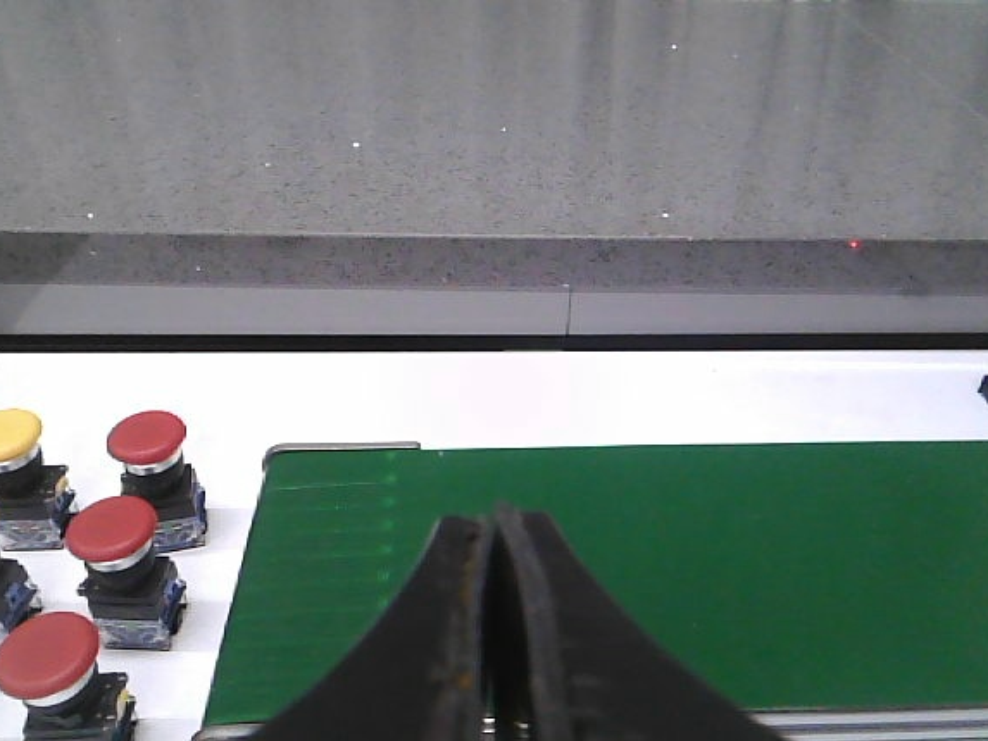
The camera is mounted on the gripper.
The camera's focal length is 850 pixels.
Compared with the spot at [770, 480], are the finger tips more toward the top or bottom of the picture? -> The finger tips are nearer the bottom of the picture than the spot at [770, 480].
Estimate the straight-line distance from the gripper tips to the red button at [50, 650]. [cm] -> I'd put it at 28.4 cm.
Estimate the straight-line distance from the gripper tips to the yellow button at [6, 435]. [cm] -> I'd put it at 39.9 cm.
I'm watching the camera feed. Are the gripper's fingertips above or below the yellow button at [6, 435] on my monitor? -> In the picture, the gripper's fingertips are below the yellow button at [6, 435].
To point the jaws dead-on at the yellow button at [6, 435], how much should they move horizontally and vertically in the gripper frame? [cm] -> Go 23.9 cm left and 10.7 cm down.
